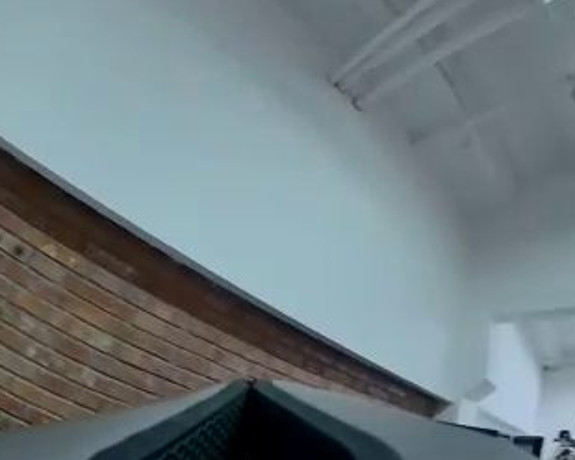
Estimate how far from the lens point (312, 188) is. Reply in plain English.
Point (312, 188) has a depth from the camera of 1211 millimetres.

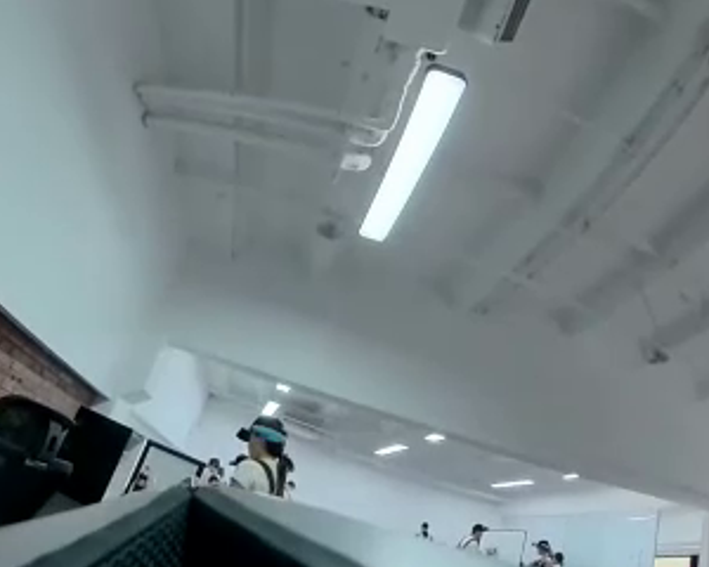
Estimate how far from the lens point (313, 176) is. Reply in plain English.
Point (313, 176) has a depth from the camera of 2477 millimetres.

